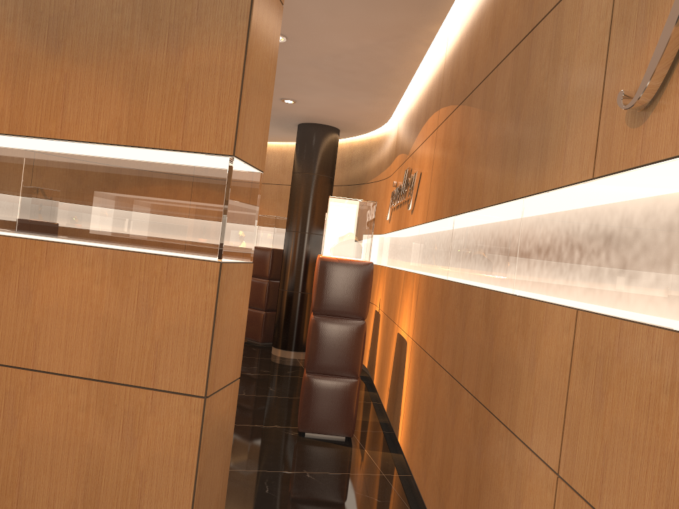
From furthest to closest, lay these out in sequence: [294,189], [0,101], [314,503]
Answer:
[294,189] → [314,503] → [0,101]

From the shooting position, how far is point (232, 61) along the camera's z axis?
2224 millimetres

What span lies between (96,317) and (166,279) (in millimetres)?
324

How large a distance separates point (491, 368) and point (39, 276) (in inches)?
75.3

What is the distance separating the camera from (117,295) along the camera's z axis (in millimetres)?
2277

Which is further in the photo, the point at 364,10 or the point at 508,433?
the point at 364,10

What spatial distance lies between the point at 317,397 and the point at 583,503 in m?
3.35

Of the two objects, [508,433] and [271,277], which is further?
[271,277]

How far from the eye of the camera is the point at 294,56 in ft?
18.0

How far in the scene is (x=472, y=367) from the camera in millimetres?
2865

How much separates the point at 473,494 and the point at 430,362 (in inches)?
50.1

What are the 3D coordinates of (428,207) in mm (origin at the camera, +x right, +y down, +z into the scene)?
(692, -363, 4563)

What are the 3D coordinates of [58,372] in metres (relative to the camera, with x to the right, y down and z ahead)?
(-1.11, 0.46, 2.31)

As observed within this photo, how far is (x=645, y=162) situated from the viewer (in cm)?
152

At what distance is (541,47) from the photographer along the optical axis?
7.92 feet

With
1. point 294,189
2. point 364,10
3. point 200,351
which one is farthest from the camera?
point 294,189

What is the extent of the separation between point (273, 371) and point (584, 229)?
19.1 feet

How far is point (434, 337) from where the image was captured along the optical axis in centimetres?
380

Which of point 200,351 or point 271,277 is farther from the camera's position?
point 271,277

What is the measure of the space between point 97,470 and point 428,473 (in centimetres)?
199

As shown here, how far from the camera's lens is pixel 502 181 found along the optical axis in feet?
8.94

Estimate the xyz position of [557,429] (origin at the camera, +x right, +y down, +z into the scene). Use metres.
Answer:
(0.69, 0.55, 1.85)

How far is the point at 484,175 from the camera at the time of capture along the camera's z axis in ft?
10.0
